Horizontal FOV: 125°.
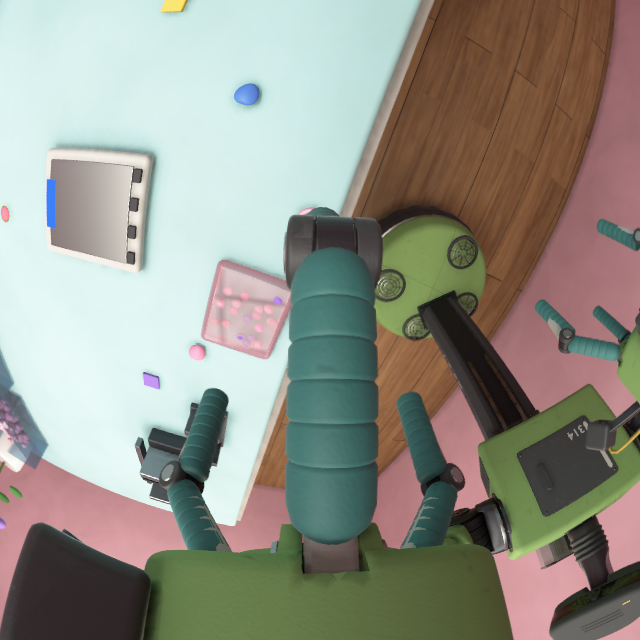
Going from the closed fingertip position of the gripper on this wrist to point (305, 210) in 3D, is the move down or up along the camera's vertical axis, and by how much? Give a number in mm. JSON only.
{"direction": "up", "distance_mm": 189}

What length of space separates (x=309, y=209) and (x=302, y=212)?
12mm

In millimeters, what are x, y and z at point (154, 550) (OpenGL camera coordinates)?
(-1287, -1793, -1531)

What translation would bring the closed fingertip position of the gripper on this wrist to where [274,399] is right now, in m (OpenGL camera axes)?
(-0.108, -0.176, -0.556)

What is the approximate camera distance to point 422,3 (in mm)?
272

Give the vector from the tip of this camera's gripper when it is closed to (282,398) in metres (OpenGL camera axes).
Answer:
(-0.096, -0.189, -0.614)

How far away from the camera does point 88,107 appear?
30.7 cm

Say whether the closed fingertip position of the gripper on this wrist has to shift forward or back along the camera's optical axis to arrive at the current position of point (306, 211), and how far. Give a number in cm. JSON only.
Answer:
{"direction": "forward", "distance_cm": 31.3}

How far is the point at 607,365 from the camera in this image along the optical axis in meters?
0.775

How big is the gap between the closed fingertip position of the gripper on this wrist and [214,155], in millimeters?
413

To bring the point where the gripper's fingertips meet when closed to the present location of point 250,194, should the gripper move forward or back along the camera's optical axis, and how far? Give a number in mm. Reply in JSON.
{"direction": "forward", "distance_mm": 301}

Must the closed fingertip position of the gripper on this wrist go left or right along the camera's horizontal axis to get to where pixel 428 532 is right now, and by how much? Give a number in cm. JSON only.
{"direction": "right", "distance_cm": 3.8}

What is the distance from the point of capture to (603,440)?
14.6 centimetres

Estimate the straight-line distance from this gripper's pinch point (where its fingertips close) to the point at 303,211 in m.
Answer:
0.366

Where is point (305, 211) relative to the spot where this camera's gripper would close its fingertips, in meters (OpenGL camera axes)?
(-0.021, 0.187, -0.313)

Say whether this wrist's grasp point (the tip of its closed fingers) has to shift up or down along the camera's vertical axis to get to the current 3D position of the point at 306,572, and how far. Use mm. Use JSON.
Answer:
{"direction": "down", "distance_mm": 20}

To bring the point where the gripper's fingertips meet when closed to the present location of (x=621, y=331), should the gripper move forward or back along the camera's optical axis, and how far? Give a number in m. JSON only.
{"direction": "forward", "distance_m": 0.048}

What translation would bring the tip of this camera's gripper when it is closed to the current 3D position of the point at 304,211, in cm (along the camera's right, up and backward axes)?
(-2.2, 18.7, -31.3)
